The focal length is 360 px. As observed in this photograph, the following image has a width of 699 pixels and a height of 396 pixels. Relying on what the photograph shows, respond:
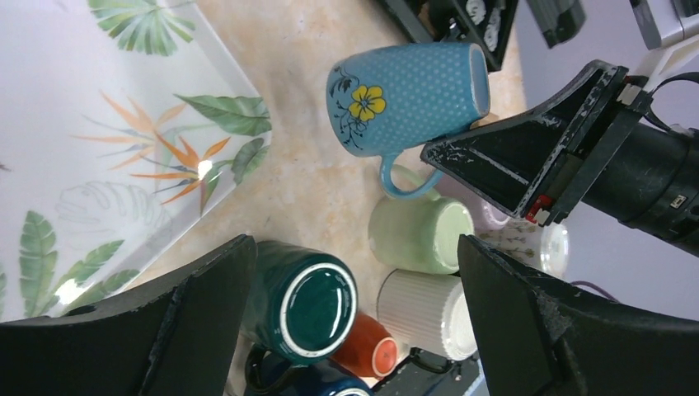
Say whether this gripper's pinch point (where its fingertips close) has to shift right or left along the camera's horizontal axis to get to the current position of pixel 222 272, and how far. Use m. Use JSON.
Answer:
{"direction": "left", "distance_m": 0.042}

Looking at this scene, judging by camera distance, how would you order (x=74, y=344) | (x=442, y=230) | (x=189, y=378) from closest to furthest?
(x=74, y=344)
(x=189, y=378)
(x=442, y=230)

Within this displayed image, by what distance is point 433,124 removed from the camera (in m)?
0.24

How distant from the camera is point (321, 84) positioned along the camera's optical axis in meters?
0.37

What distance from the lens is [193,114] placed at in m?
0.28

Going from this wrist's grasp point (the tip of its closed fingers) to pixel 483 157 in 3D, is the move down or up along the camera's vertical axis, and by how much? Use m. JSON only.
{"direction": "up", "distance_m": 0.047}

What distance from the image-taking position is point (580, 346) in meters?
0.07

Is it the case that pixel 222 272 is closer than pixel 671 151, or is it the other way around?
pixel 222 272

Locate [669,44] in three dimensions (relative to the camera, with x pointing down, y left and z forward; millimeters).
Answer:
(-81, -167, 187)

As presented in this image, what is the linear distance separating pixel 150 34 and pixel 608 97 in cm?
30.5

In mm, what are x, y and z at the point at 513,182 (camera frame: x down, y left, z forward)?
(-10, -104, 232)

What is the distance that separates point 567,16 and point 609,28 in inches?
10.73

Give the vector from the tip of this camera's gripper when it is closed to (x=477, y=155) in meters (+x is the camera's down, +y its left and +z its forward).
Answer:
(-0.048, -0.083, 0.092)

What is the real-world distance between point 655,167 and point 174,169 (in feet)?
1.04

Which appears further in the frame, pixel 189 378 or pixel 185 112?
pixel 185 112

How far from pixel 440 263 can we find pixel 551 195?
16.0cm

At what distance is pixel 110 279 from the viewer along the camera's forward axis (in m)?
0.24

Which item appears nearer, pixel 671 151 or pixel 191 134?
pixel 671 151

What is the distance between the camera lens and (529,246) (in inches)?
18.72

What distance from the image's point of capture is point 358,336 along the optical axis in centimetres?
35.9

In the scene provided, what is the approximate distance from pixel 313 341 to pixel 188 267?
0.582ft

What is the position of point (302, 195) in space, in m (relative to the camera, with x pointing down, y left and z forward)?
(-0.003, 0.053, 0.355)

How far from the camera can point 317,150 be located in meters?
0.37

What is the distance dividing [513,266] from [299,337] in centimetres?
18.9

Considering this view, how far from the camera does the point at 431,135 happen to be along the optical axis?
0.827ft

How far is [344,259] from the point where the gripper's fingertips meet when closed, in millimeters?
246

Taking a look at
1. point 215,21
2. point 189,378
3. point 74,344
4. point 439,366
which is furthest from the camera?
point 439,366
